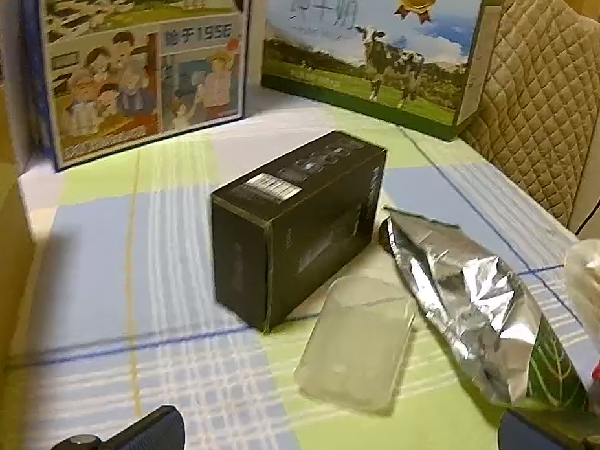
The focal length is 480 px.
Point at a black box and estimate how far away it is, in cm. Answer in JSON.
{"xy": [298, 227], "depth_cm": 25.9}
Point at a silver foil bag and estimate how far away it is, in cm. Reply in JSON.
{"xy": [472, 298], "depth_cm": 28.4}
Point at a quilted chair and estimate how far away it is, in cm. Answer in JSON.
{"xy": [544, 98], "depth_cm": 76.0}
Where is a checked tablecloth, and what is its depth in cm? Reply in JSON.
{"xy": [110, 298], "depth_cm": 28.9}
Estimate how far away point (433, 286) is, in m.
0.301
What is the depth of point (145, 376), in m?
0.249
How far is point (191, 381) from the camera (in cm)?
25.3
